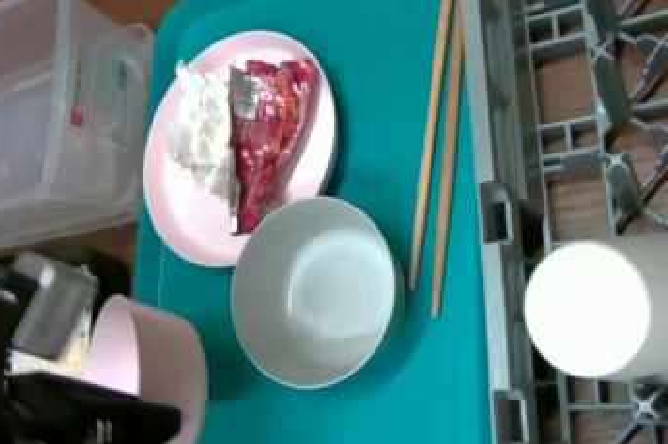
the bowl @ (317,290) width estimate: 11 centimetres
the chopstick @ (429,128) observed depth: 42 centimetres
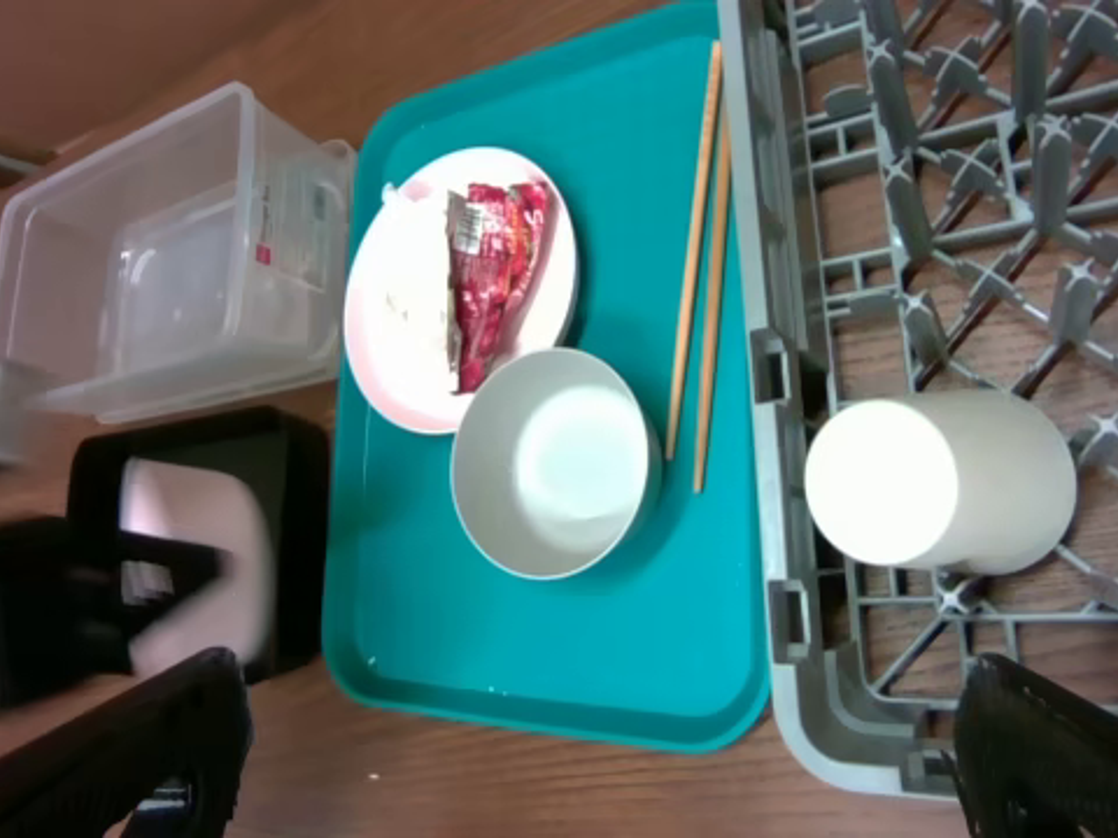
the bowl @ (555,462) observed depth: 44 centimetres
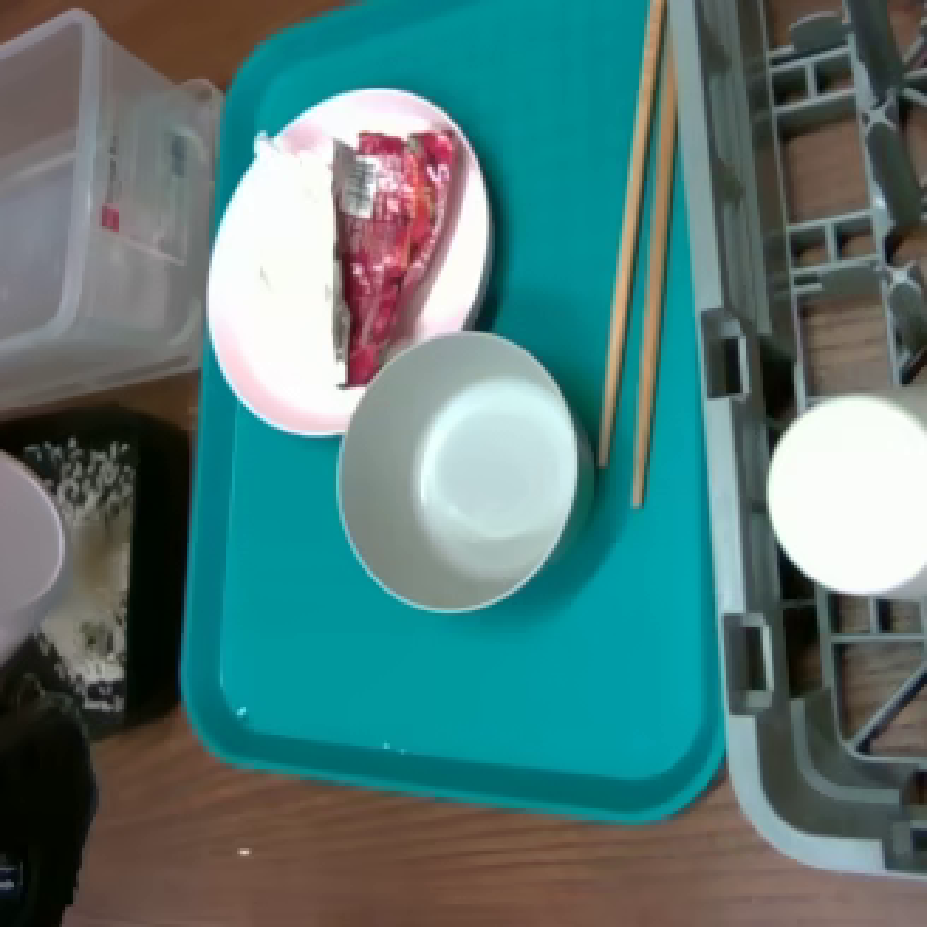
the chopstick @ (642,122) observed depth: 42 centimetres
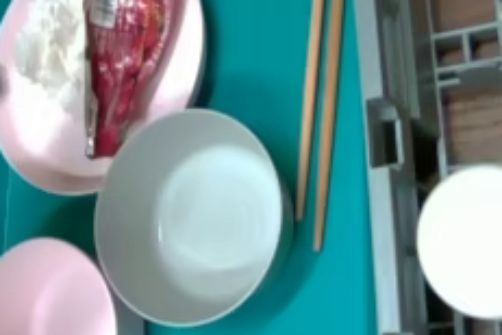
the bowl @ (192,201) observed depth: 44 centimetres
